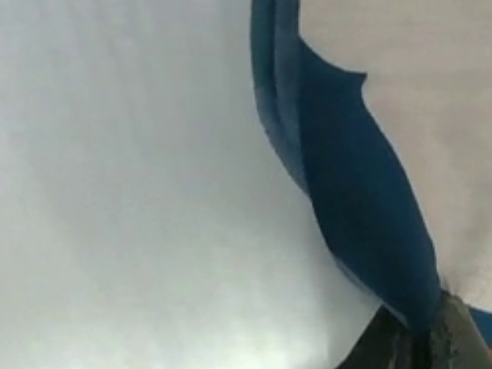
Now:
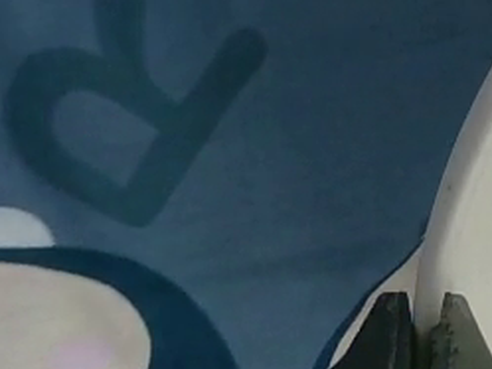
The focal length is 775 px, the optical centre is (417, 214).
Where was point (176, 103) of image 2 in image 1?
out of view
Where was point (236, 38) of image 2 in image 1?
out of view
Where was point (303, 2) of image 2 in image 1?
out of view
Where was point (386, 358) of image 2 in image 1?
on the gripper
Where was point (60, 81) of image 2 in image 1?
out of view
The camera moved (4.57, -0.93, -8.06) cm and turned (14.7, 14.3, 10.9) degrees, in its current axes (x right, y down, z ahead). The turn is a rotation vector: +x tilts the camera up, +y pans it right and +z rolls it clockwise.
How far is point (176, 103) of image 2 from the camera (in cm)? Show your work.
Match in image 1: out of view, so can't triangulate
Estimated depth ≈ 18.3 cm
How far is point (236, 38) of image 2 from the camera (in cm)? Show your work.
Match in image 1: out of view, so can't triangulate
Estimated depth ≈ 18.5 cm
